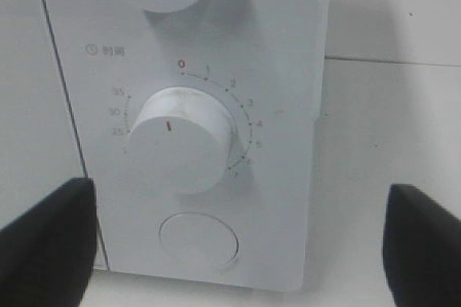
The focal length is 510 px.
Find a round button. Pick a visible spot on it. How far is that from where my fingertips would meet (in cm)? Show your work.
Where the fingertips would meet: pixel (245, 216), depth ≈ 12.0 cm
Round button: pixel (197, 239), depth ≈ 22.5 cm
Forward = object depth − fingertip depth = 22.5 − 12.0 = 10.5 cm
Right of the fingertips ≈ -2.1 cm
Down from the fingertips ≈ 3.7 cm
Straight-line distance = √(forward² + right² + down²) = √(10.5² + (-2.1)² + 3.7²) = 11.3 cm
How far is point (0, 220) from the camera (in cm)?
23.2
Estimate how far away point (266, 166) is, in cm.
19.6
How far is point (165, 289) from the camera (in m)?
0.26
